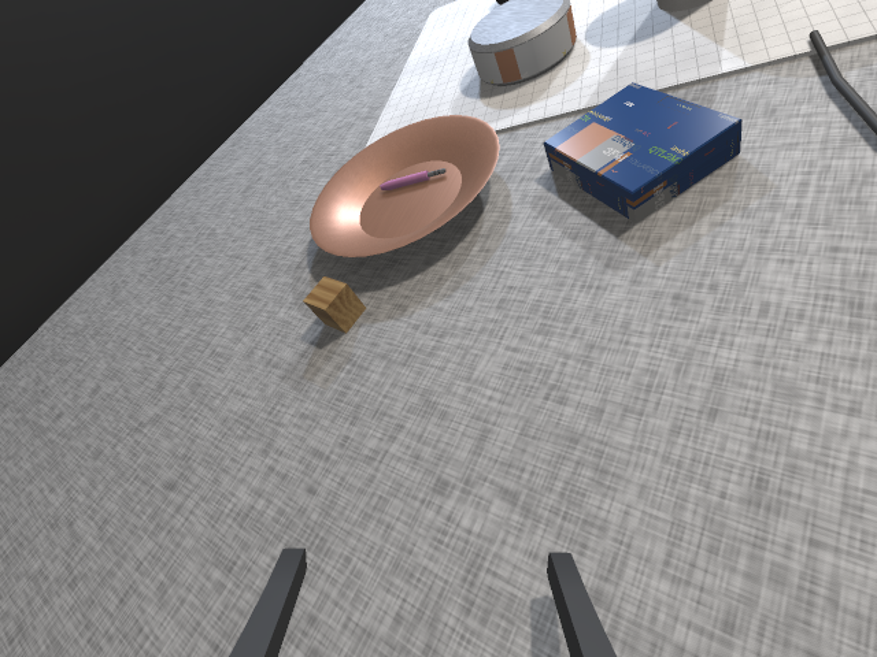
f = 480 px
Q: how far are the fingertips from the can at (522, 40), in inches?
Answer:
14.4in.
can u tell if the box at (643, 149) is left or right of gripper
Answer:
Right.
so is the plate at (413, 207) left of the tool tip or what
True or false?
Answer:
True.
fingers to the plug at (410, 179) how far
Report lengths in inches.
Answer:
10.6in.
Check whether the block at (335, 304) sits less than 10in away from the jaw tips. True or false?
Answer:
True.
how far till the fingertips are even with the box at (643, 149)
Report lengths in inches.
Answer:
5.5in.
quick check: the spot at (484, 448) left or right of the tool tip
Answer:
Right.
